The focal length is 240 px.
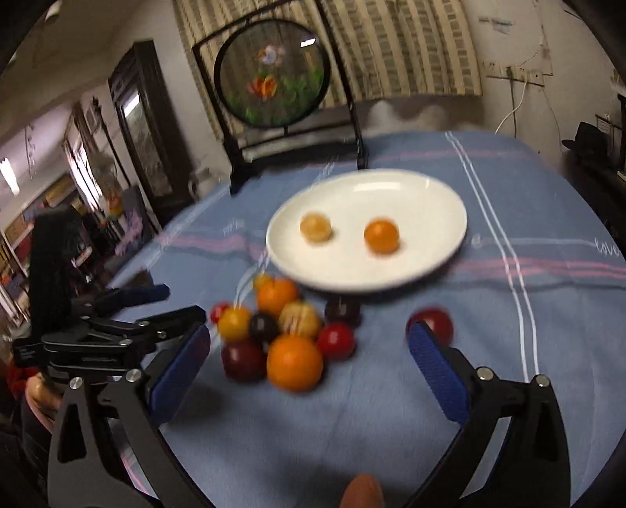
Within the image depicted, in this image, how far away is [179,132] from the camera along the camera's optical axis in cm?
134.1

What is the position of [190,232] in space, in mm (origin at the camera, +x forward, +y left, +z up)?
(476, 260, 49)

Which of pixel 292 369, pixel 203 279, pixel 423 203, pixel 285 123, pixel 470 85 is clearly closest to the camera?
pixel 292 369

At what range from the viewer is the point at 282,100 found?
0.47m

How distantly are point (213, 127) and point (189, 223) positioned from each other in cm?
102.5

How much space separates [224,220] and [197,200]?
28.61 inches

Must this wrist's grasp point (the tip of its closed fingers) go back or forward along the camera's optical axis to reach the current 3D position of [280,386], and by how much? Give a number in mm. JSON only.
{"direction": "forward", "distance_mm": 29}

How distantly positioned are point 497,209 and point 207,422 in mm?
410

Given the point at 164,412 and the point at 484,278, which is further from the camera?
the point at 484,278

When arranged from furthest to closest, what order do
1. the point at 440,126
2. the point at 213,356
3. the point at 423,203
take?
the point at 440,126 > the point at 423,203 > the point at 213,356

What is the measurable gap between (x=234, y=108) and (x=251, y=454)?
26.15 inches

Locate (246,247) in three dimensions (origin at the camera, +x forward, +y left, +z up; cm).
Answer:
(35.0, 9.5, 1.1)

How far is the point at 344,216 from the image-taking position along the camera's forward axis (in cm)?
34.3

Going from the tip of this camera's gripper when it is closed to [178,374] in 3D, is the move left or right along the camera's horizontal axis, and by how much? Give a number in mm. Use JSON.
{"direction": "left", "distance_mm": 51}

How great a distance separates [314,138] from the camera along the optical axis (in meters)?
1.13

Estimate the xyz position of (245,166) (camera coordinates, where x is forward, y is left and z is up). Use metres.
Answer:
(0.618, 0.179, 0.246)

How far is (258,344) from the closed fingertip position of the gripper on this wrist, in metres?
0.08

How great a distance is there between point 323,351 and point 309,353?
0.060 ft

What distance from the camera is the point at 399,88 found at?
772 millimetres

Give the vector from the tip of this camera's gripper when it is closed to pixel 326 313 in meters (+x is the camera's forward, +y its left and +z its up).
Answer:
(0.076, -0.013, -0.015)

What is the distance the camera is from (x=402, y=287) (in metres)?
0.22

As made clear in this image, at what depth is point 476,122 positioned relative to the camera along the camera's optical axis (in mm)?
774

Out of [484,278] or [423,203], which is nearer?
[484,278]

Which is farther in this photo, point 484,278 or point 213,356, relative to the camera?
point 213,356

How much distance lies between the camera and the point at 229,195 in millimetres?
591

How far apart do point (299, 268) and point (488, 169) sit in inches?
14.69

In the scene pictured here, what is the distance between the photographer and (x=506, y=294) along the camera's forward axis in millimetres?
165
